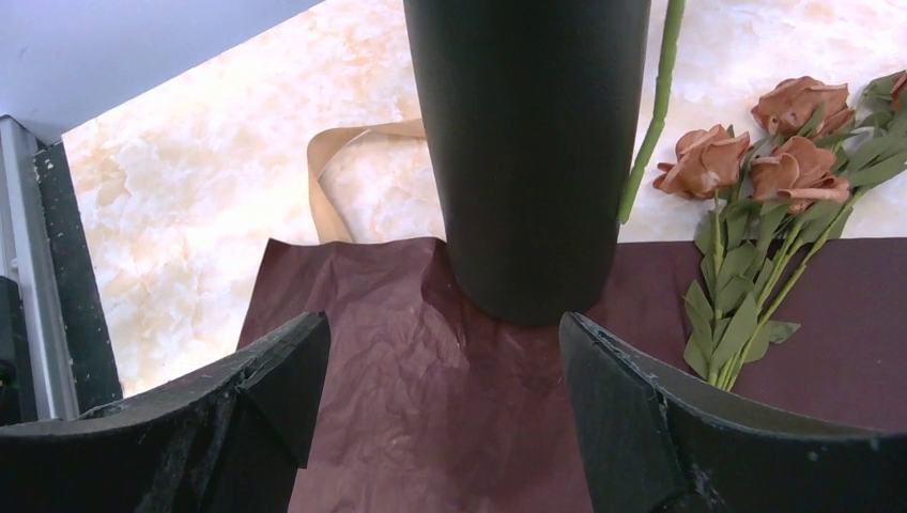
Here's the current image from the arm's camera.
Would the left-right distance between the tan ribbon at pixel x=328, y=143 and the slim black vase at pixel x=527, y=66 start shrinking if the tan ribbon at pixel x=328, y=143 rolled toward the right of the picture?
Yes
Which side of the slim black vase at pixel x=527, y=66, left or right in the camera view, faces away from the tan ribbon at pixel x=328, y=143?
Right
